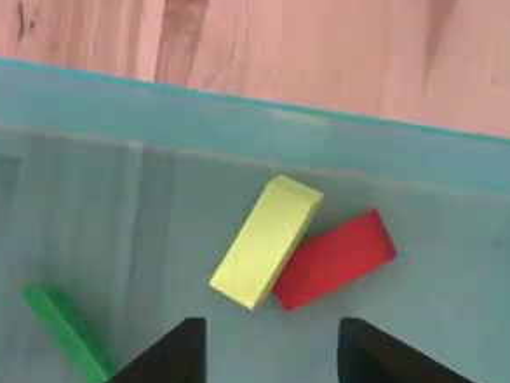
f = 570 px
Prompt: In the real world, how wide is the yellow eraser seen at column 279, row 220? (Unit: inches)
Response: 0.8 inches

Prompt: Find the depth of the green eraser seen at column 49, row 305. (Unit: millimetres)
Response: 196 millimetres

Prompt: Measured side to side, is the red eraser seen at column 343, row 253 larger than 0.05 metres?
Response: no

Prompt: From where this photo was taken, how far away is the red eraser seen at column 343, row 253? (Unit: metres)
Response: 0.216 metres

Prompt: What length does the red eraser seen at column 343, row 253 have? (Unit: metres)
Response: 0.049 metres

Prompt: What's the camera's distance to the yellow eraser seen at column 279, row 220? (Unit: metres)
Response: 0.206 metres

